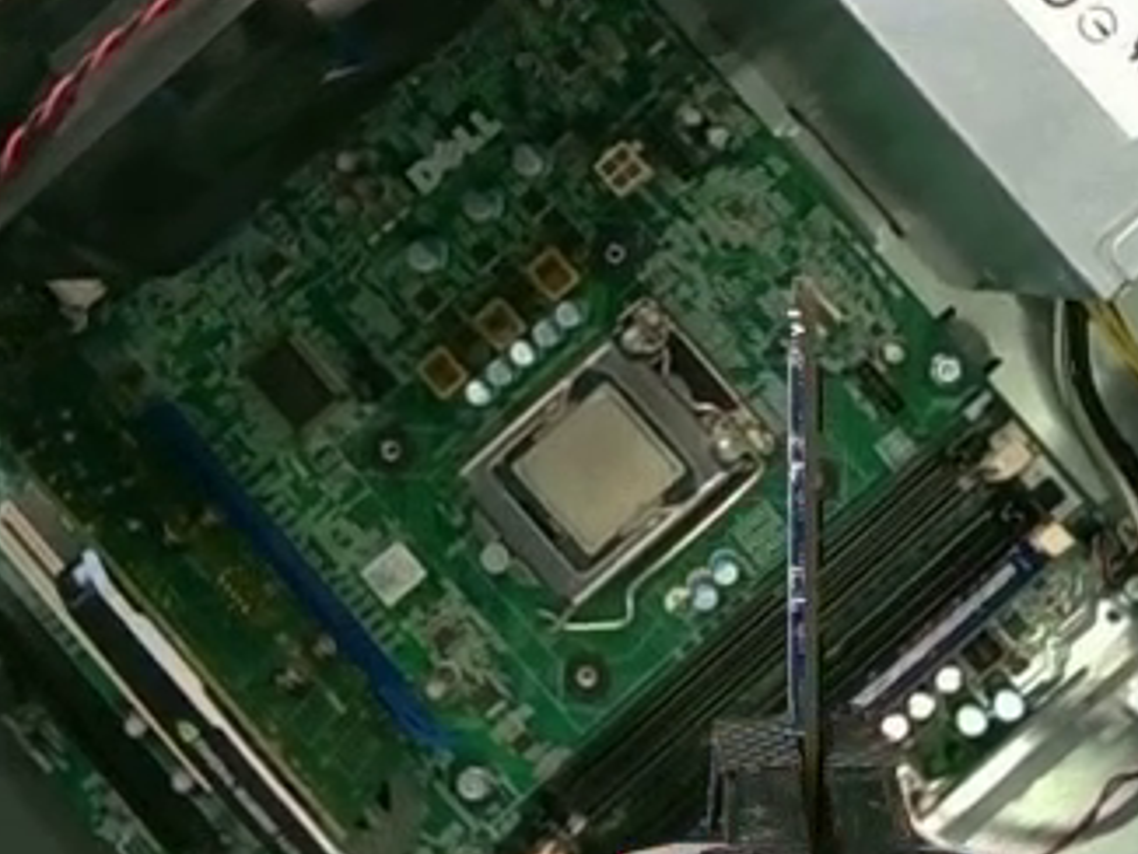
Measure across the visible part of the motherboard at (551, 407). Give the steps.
Real span ≈ 24.6 cm
Opposite edges: (7, 716), (861, 233)
Span in pixels = √((861 - 7)² + (716 - 233)²) = 981 px
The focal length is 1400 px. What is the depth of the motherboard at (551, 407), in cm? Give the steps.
Distance from the camera = focal length × real span / span in pixels = 1400 × 24.6 / 981 = 35.1 cm
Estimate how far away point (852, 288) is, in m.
0.350
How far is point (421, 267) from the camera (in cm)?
34.2
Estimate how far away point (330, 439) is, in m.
0.348
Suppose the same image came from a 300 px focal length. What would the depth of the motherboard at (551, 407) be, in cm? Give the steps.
Distance from the camera = focal length × real span / span in pixels = 300 × 24.6 / 981 = 7.5 cm
